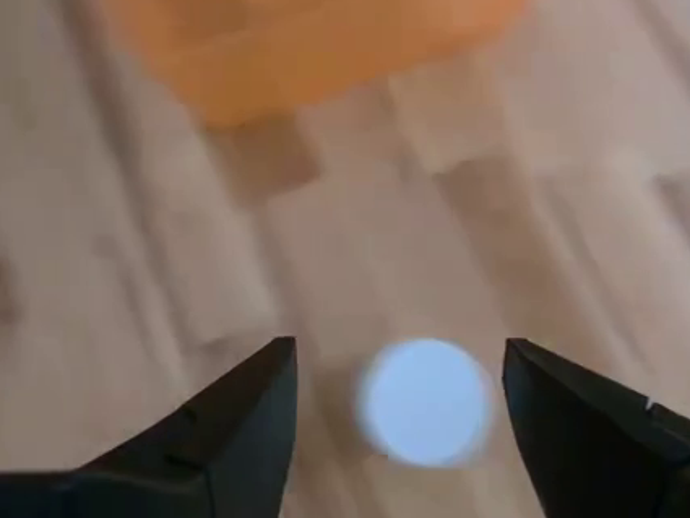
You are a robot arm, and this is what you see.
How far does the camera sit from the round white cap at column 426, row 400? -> 15.0 centimetres
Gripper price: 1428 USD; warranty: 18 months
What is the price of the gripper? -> 1428 USD
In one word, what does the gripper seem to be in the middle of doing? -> Grasping
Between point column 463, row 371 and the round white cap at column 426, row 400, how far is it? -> 1.4 centimetres
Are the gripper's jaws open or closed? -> open
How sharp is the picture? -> The picture is blurry, with soft edges on the objects and the wooden surface.
